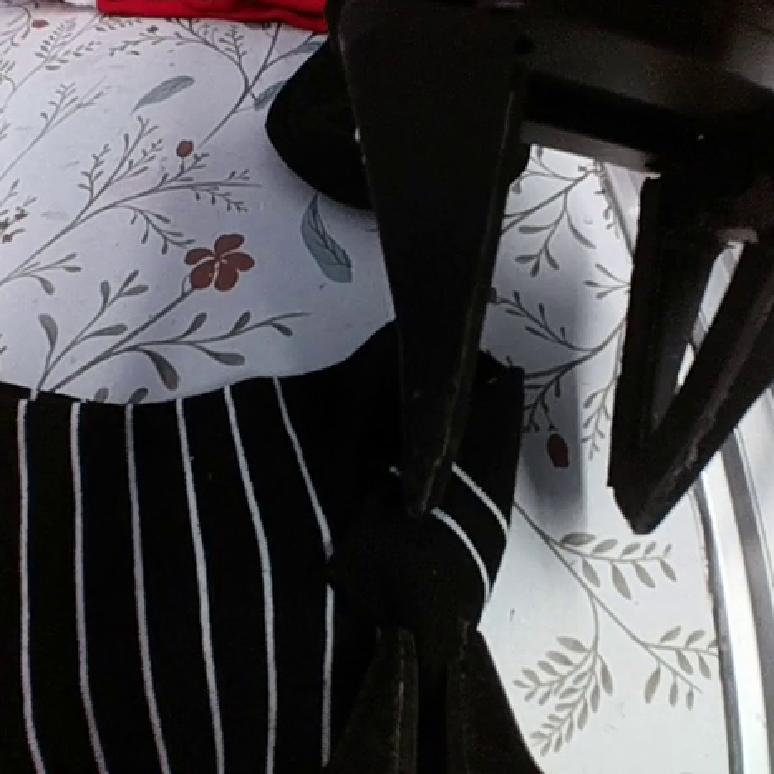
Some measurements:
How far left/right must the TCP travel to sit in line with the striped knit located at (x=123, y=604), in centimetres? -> left by 5.6 cm
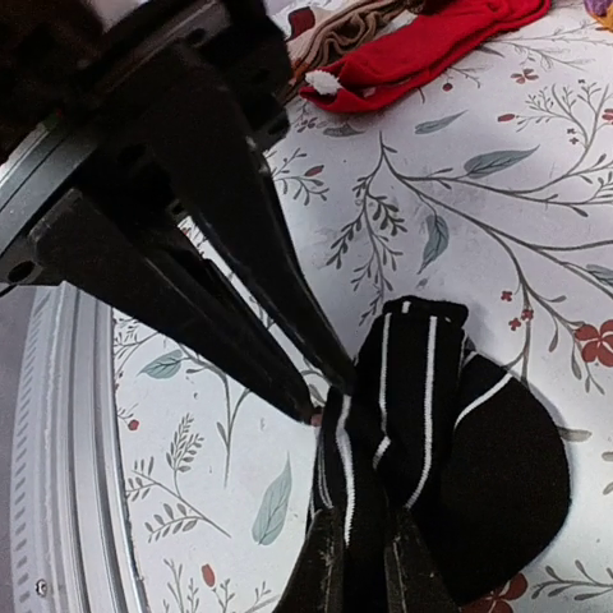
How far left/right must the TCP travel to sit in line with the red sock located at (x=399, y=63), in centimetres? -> right by 2.2 cm
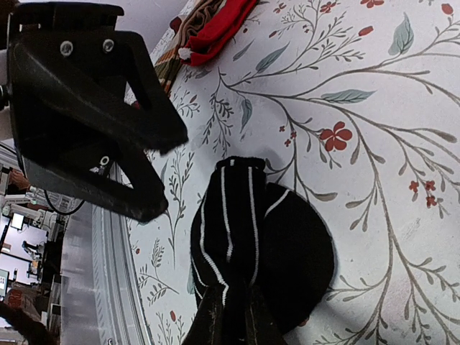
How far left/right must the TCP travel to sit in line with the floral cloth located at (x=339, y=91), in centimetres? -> right by 5.2 cm
